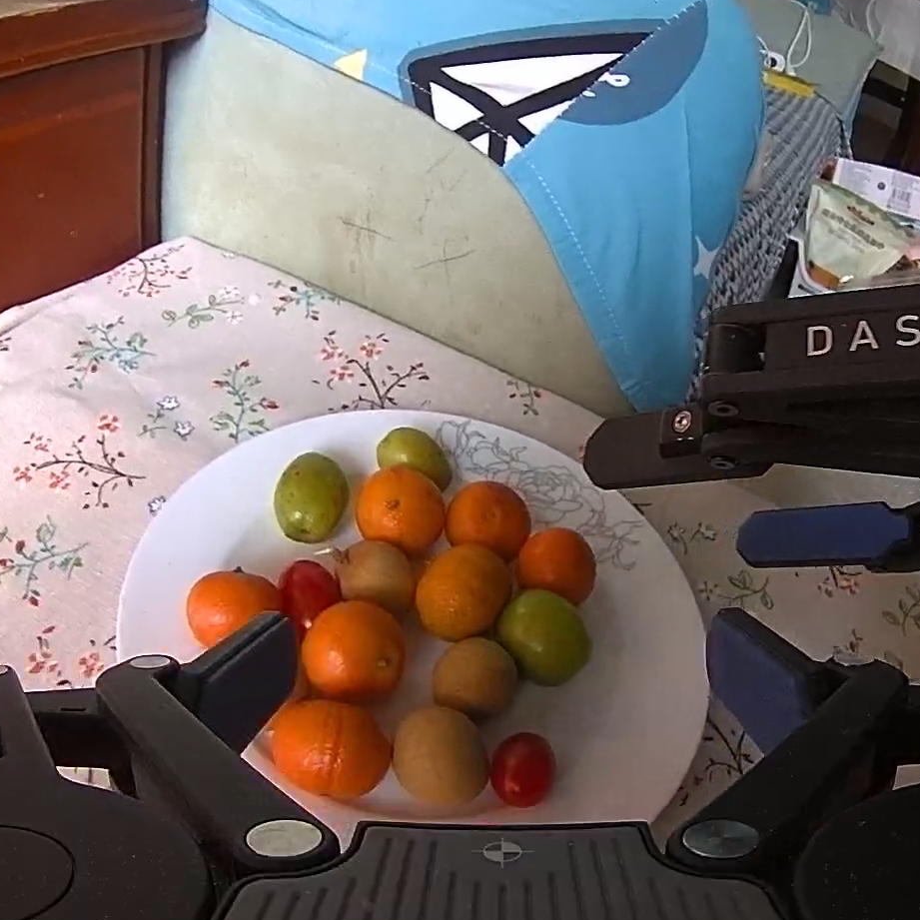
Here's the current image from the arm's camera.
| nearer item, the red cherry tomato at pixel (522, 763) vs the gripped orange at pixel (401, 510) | the red cherry tomato |
